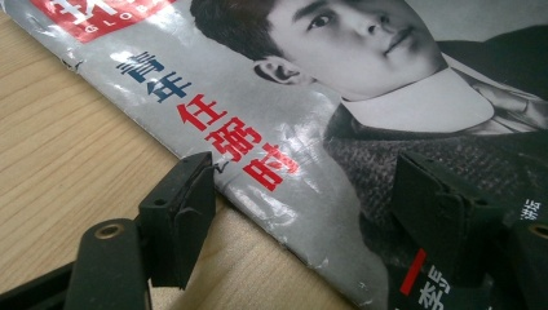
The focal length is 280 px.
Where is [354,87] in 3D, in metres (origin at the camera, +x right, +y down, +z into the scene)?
(0.035, -0.028, 0.118)

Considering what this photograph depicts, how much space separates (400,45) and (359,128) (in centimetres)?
6.4

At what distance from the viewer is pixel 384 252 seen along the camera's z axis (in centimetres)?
8.3

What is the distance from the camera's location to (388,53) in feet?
0.438

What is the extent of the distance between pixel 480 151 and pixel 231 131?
9.1cm

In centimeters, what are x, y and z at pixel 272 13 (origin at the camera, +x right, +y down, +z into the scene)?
(-0.1, -7.5, 14.8)

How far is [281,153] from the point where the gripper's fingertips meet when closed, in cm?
2.0

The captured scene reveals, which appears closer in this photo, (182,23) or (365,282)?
(365,282)

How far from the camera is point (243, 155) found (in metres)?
0.094

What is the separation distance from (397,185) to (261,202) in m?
0.043

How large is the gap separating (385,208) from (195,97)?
0.077 meters

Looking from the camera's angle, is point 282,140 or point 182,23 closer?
point 282,140

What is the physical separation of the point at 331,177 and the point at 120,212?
76 millimetres

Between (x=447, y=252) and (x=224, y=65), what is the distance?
104mm

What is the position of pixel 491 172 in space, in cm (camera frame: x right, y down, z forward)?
(7.7, 0.6, 9.7)

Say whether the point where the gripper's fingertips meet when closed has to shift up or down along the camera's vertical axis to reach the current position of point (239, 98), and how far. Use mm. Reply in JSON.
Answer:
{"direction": "up", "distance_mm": 28}

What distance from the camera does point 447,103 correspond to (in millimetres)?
117

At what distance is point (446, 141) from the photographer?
103mm

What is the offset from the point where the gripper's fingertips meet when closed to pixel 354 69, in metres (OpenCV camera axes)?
(0.026, -0.045, 0.013)

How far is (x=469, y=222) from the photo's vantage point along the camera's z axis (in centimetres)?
6.3

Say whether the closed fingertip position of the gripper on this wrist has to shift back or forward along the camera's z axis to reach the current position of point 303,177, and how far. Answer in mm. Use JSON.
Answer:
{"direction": "back", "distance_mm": 20}

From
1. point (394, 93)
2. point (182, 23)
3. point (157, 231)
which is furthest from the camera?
point (182, 23)

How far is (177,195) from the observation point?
0.066m

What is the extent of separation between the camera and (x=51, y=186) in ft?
0.344

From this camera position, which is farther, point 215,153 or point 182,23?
point 182,23

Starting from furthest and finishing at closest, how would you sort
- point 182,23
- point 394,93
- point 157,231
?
point 182,23
point 394,93
point 157,231

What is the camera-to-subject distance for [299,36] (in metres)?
0.137
